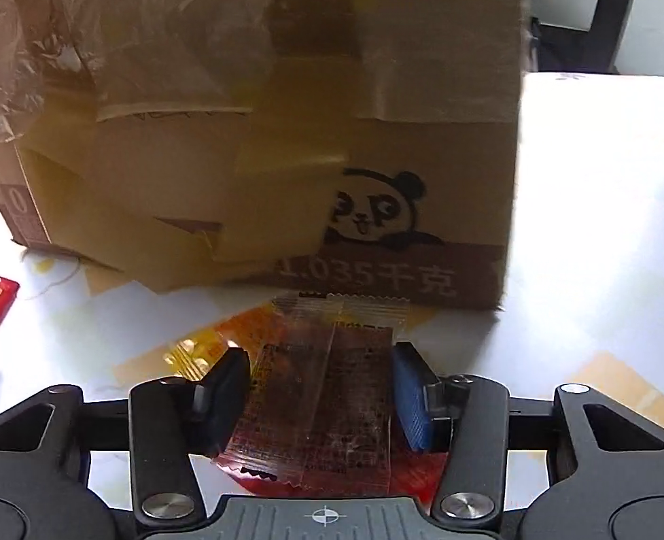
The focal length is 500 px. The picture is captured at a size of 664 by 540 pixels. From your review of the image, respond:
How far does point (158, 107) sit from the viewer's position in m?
0.18

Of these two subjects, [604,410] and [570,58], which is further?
[570,58]

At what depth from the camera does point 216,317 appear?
0.737 ft

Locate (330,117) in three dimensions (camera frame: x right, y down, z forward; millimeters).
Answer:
(0, -43, 141)

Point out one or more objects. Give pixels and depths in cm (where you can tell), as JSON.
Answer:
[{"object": "cardboard box", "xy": [233, 35], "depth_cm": 14.9}, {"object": "clear-backed snack packet", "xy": [325, 394]}]

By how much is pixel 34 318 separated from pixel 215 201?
5.09 inches

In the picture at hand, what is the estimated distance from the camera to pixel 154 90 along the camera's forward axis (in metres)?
0.17

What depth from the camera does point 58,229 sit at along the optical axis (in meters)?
0.14

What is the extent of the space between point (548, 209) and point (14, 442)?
0.838 ft

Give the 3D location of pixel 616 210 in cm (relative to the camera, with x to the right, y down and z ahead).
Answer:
(15.4, -3.0, 24.3)

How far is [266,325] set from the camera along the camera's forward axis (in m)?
0.15

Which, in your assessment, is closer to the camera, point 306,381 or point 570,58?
point 306,381

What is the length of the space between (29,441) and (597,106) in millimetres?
405

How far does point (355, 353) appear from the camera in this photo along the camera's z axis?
13.9 cm

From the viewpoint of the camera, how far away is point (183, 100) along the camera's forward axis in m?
0.17

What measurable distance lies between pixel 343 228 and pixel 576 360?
0.345ft

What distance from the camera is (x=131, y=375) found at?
0.20 m

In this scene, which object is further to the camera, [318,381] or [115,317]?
[115,317]
